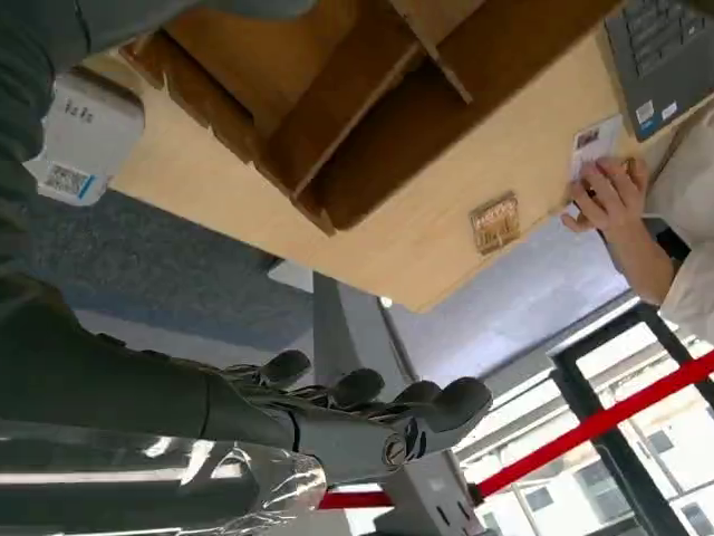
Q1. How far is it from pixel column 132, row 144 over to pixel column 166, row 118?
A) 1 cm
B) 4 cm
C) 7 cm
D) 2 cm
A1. B

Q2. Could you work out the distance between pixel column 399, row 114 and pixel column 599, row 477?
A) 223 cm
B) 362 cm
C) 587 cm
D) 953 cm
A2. B

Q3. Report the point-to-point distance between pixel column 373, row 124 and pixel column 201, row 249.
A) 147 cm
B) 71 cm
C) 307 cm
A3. A

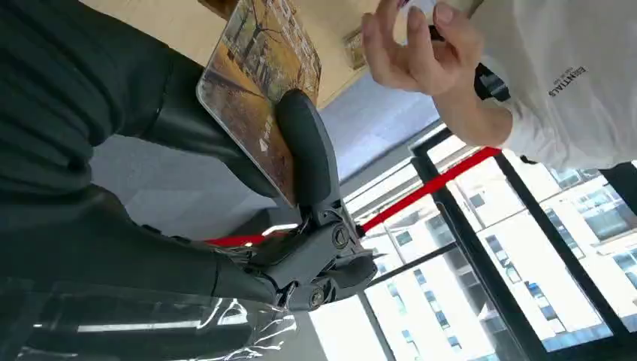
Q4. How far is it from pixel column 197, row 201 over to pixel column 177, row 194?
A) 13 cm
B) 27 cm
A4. B

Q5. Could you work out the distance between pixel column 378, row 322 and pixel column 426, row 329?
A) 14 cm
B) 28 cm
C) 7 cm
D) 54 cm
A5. D

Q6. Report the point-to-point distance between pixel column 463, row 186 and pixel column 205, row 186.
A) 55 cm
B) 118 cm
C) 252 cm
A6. C

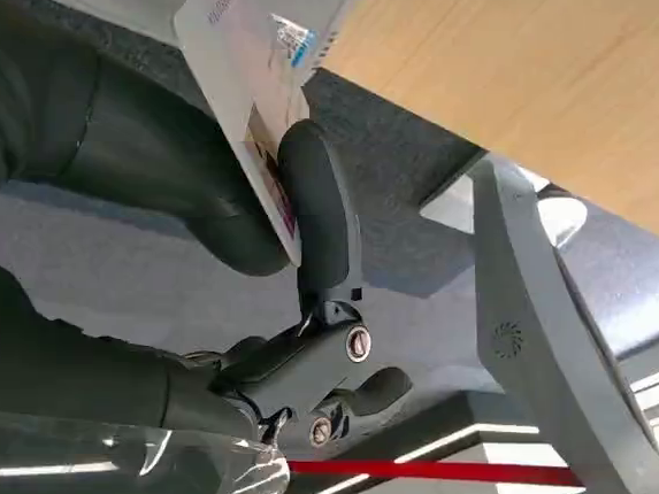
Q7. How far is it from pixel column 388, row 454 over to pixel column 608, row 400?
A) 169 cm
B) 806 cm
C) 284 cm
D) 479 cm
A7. C

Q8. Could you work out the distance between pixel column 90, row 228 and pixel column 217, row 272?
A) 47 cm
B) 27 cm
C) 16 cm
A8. A

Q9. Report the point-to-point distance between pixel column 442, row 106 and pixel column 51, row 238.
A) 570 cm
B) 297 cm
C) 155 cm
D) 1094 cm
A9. C

